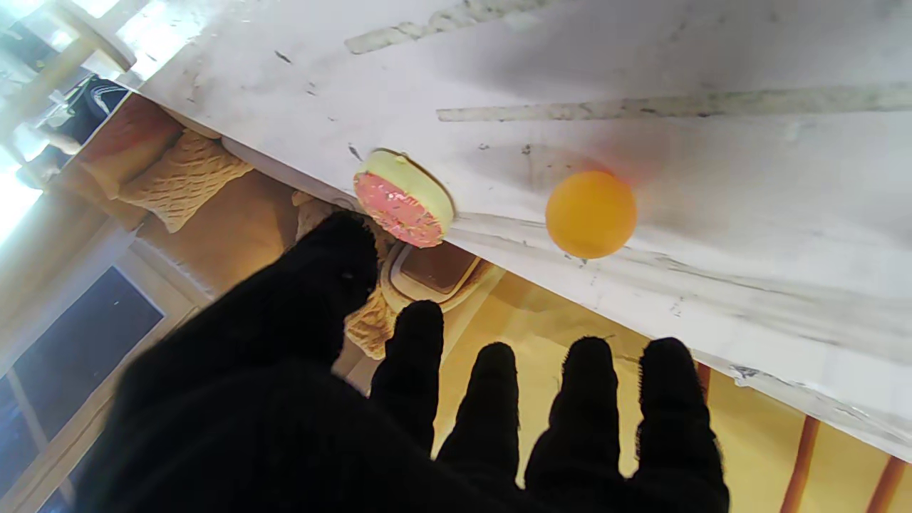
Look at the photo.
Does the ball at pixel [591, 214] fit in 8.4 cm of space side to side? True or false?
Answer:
true
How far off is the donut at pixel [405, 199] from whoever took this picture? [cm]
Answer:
27.1 cm from the camera.
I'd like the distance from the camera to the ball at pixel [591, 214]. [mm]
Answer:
Maybe 165 mm.
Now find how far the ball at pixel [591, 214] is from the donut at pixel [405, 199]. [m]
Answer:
Around 0.143 m.
